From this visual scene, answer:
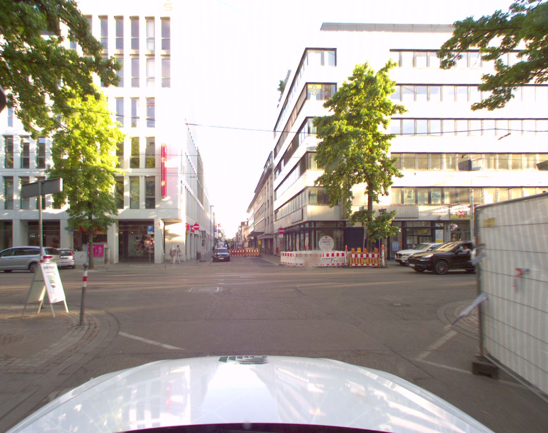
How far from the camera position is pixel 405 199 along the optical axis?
95.4 ft

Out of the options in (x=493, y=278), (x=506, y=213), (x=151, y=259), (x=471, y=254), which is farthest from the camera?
(x=151, y=259)

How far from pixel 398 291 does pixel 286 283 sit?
413cm

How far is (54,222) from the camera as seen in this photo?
25596mm

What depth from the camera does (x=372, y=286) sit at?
37.6ft

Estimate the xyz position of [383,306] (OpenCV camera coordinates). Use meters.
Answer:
(2.74, 2.29, 7.77)

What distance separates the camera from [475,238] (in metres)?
4.03

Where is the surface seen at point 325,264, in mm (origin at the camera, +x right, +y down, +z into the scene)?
(3601, 3515, 21808)

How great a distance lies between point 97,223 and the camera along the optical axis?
1970 centimetres

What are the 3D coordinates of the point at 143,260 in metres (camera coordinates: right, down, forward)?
(-12.85, 4.25, 27.34)

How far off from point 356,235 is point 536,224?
25.4 meters

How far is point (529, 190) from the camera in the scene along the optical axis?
3083cm

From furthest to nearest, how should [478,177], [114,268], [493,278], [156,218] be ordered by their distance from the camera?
[478,177], [156,218], [114,268], [493,278]

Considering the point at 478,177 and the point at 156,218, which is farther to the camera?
the point at 478,177

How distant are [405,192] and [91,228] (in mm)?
27018

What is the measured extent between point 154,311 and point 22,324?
2614 mm

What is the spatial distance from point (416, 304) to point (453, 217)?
78.7ft

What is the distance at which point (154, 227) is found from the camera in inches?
952

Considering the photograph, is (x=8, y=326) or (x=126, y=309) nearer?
(x=8, y=326)

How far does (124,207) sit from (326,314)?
83.2 ft

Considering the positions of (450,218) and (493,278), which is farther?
(450,218)

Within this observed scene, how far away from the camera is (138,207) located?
24.9 metres

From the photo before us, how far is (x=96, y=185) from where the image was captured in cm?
1929
